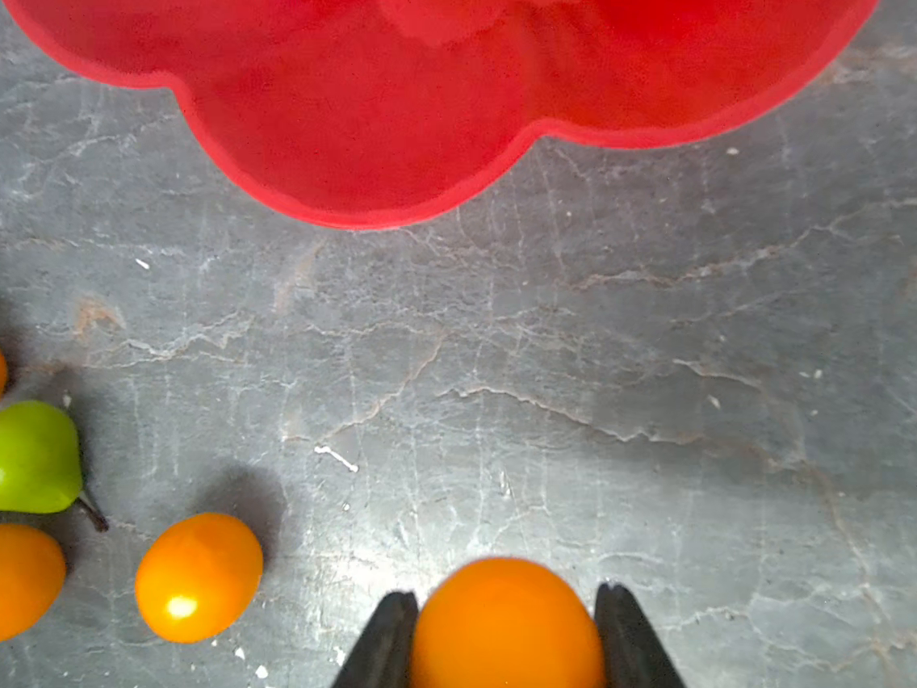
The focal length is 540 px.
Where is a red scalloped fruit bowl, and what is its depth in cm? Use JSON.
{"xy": [375, 117], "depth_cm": 14.1}
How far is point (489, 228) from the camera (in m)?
0.165
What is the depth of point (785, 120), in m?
0.152
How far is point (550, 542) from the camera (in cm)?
16.1
